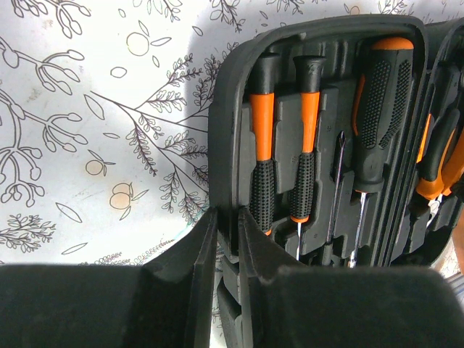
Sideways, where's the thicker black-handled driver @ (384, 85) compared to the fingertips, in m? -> It comes to 0.089 meters right.
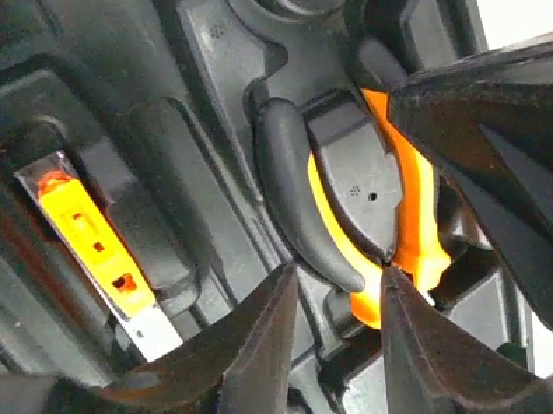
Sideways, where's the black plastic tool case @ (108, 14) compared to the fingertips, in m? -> It comes to 0.054 meters left.
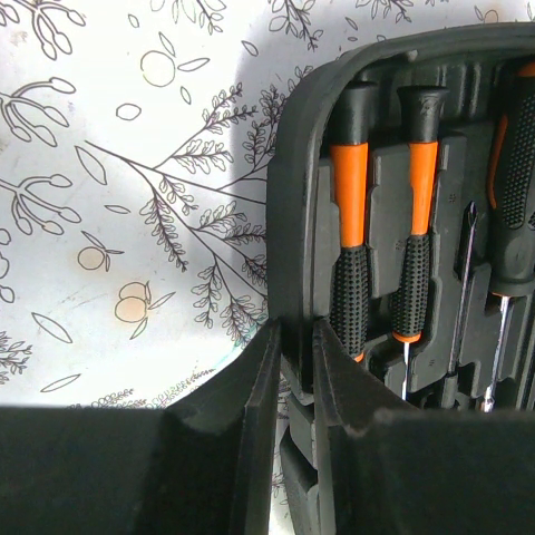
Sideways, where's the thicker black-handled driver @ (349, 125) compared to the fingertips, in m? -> It comes to 0.016 meters right.
